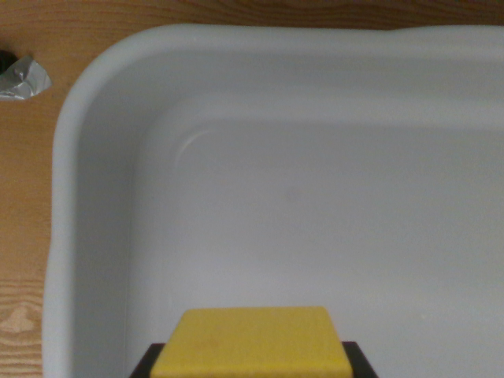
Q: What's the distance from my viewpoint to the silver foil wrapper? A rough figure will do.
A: approx. 18 inches
